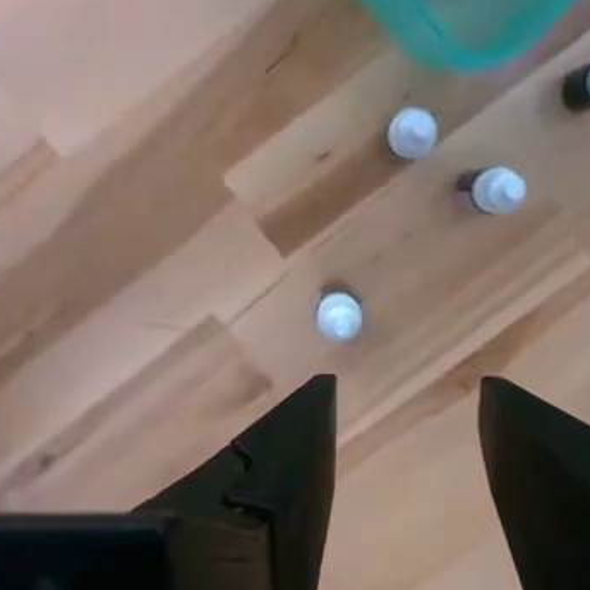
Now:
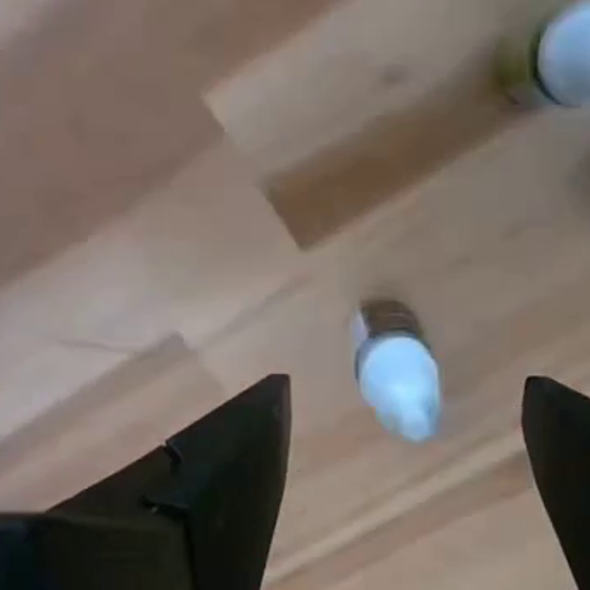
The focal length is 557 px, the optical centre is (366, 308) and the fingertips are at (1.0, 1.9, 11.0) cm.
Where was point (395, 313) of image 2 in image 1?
[339, 289]
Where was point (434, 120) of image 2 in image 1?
[350, 175]
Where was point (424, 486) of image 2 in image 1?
[375, 410]
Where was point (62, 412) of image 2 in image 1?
[147, 370]
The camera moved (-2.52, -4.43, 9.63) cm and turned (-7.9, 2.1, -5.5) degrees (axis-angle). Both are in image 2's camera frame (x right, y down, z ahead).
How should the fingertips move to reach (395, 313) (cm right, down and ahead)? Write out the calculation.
Same point in image 1: (339, 289)
Lens distortion: small
With the camera's turn undone = (339, 289) rotated by (7.9, -2.1, 5.5) degrees = (324, 208)
Disparity in y = 208 − 313 = -105 px
Pixels from centre = 208 − 308 = -100 px
Depth = (focal length × move down − pixels from centre × move ahead) ÷ disparity = (557 × (-4.43) − (-100) × 9.63) ÷ (-105) = (-2467.51 − (-963)) ÷ (-105) = -1504.51 ÷ (-105) = 14.3 cm
Right of the camera = (x − centre x) × depth ÷ focal length = (395 − 366) × 14.3 ÷ 557 = 0.7 cm
Down from the camera = (y − centre y) × depth ÷ focal length = (313 − 308) × 14.3 ÷ 557 = 0.1 cm
Offset = (right, down, depth) − fingertips = (0.7, 0.1, 14.3) − (1.0, 1.9, 11.0) = (-0.3, -1.8, 3.3) cm
Is that point where the fingertips would close? no
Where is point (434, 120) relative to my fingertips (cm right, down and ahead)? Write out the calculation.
Same point in image 1: (350, 175)
Lens distortion: small
With the camera's turn undone = (350, 175) rotated by (7.9, -2.1, 5.5) degrees = (346, 88)
Disparity in x = 346 − 434 = -88 px
Pixels from centre = 346 − 366 = -20 px
Depth = (focal length × move right − pixels from centre × move ahead) ÷ disparity = (557 × (-2.52) − (-20) × 9.63) ÷ (-88) = (-1403.64 − (-192.6)) ÷ (-88) = -1211.04 ÷ (-88) = 13.8 cm
Right of the camera = (x − centre x) × depth ÷ focal length = (434 − 366) × 13.8 ÷ 557 = 1.7 cm
Down from the camera = (y − centre y) × depth ÷ focal length = (120 − 308) × 13.8 ÷ 557 = -4.7 cm
Offset = (right, down, depth) − fingertips = (1.7, -4.7, 13.8) − (1.0, 1.9, 11.0) = (0.7, -6.6, 2.8) cm
Is that point where the fingertips would close? no
